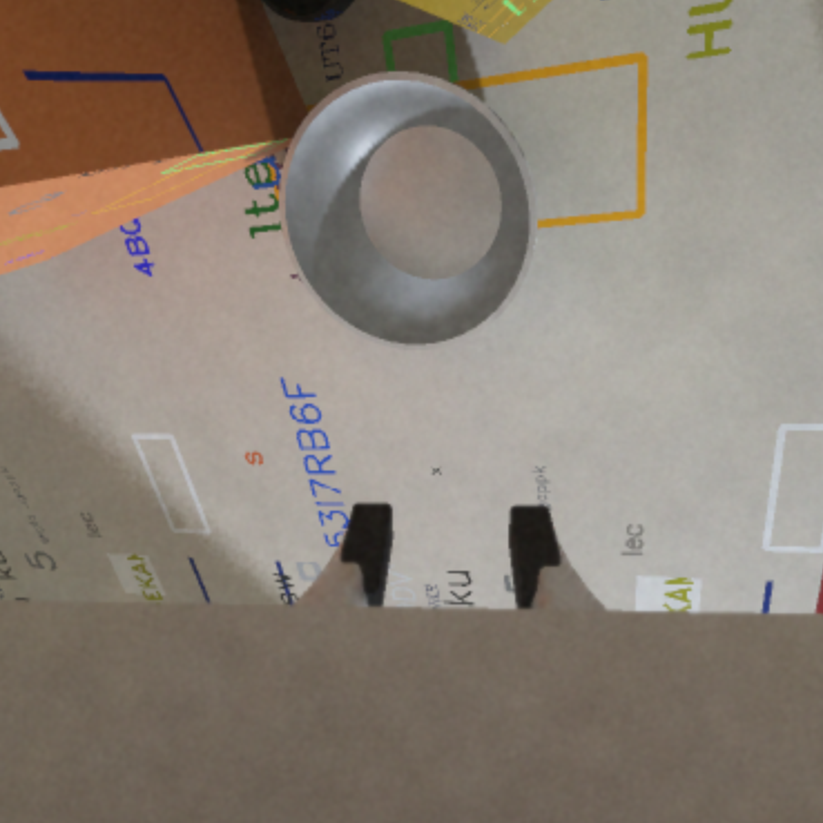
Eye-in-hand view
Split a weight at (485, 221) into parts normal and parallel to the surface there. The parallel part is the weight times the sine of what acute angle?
1°
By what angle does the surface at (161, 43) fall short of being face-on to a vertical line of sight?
90°
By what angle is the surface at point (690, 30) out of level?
0°
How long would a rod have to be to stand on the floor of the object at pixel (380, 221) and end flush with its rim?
3 centimetres
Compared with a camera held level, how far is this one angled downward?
59°
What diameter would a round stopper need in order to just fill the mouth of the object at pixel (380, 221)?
8 centimetres
